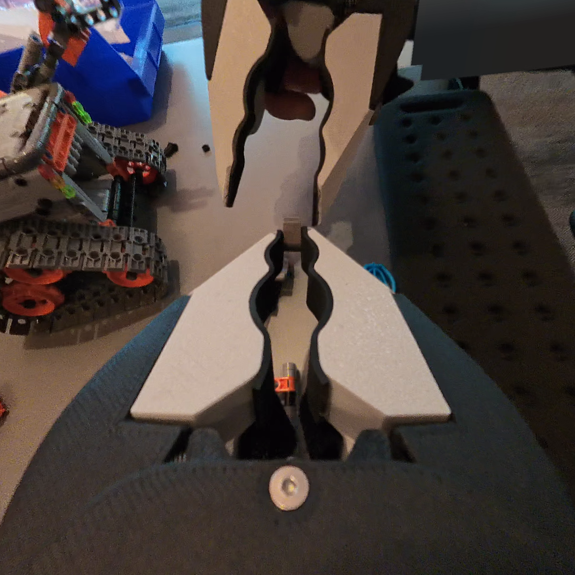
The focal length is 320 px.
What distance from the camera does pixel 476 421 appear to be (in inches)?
2.50

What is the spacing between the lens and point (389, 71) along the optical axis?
14.3 centimetres

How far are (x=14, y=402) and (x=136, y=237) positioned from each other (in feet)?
0.471

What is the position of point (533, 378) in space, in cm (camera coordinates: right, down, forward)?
(12.1, 4.5, 15.9)

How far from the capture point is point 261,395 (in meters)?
0.073

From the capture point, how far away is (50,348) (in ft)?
0.813

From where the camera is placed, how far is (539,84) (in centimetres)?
134.3

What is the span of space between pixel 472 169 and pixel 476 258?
0.077 meters

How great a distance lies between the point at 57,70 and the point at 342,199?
0.312 metres

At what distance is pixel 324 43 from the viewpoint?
0.472 feet

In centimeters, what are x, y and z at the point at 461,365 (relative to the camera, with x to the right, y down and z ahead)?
(4.0, 1.8, 7.4)

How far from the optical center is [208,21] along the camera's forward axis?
0.485 feet

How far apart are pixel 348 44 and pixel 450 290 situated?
5.57 inches

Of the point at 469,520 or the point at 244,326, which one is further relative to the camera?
the point at 244,326

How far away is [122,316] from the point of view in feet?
0.816

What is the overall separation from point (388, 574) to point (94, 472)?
4.8cm

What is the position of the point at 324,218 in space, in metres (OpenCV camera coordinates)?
(0.030, -0.057, 0.255)

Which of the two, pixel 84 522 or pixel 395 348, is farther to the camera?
pixel 395 348

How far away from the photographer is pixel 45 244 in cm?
19.9

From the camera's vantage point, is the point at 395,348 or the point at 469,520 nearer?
the point at 469,520

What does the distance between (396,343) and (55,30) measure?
0.261 metres
